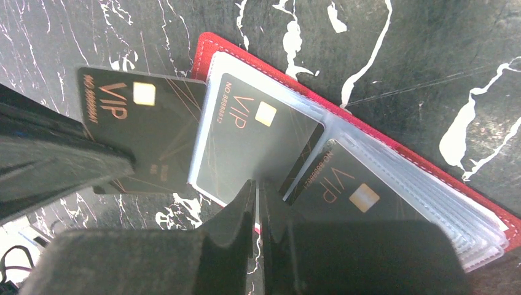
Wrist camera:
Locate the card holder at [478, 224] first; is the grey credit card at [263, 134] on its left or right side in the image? left
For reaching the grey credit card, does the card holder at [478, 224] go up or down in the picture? up
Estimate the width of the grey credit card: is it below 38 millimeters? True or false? false
